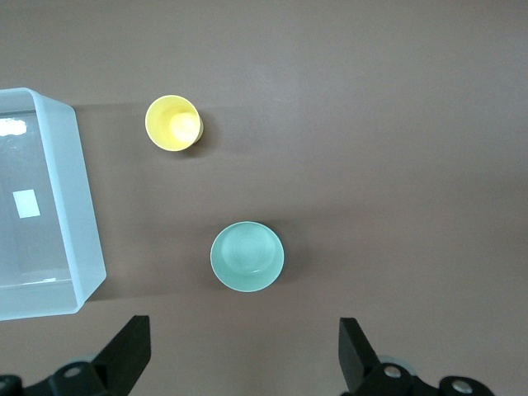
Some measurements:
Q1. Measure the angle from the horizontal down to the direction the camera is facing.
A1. roughly 80°

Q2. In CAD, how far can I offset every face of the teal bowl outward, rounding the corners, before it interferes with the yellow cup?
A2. roughly 148 mm

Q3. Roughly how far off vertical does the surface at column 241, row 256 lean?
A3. roughly 88°

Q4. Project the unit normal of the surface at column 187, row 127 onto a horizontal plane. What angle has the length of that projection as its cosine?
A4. roughly 88°

